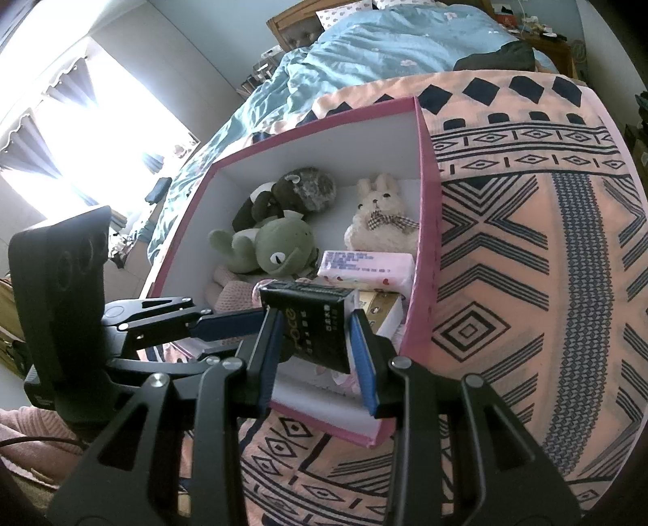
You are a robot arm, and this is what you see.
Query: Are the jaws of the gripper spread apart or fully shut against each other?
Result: The jaws are spread apart, with a dark box between them.
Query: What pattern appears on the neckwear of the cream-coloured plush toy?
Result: The neckwear has a dark and light checked pattern.
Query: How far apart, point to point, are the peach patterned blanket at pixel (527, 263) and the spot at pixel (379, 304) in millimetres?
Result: 140mm
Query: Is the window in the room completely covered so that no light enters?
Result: No, bright light enters.
